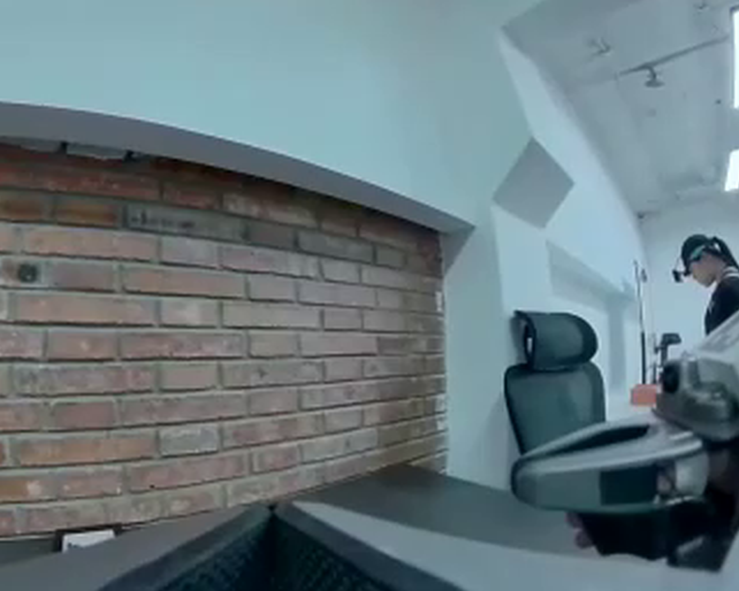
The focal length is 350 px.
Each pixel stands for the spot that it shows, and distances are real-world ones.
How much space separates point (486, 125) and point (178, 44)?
33.71 inches

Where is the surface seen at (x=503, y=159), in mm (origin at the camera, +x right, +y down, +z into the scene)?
(386, -379, 988)

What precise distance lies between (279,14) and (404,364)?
2.934 feet

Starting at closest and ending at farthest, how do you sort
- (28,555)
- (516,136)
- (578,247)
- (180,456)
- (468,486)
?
(28,555) < (180,456) < (468,486) < (516,136) < (578,247)

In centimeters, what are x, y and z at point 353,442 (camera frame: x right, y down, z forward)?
(-2.6, 34.6, 78.5)

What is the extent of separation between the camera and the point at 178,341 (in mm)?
535

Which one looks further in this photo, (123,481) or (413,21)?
(413,21)

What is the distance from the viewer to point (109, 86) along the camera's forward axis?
15.33 inches

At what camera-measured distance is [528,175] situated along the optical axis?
1.018 m

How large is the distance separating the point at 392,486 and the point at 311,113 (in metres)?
0.813

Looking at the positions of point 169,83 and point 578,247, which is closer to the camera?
point 169,83

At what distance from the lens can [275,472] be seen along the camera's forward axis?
62.9 centimetres

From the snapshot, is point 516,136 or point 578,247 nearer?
point 516,136

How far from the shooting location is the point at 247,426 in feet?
1.980

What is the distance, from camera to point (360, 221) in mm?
898

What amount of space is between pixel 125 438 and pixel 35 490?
0.177 meters

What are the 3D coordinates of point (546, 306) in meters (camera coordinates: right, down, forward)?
(0.591, 0.030, 1.172)

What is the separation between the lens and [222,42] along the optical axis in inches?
21.22

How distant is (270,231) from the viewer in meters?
0.706

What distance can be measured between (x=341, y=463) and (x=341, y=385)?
0.184m

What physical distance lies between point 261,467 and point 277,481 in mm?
52

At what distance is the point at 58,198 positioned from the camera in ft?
1.372

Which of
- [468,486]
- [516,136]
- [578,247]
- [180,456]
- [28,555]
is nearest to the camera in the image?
[28,555]
